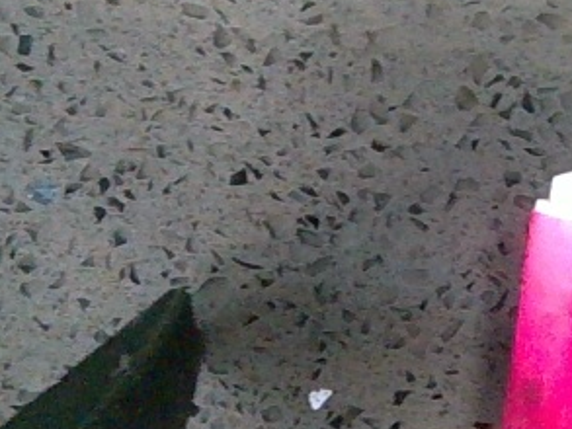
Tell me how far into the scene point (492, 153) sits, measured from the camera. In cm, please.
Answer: Looks like 9.6 cm.
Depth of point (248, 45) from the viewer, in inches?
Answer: Roughly 4.0 in.
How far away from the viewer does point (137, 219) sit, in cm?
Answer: The depth is 10.6 cm.
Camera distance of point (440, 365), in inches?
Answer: Roughly 4.0 in.
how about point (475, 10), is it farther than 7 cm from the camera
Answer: yep
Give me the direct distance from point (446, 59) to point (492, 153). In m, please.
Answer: About 0.013 m apart.
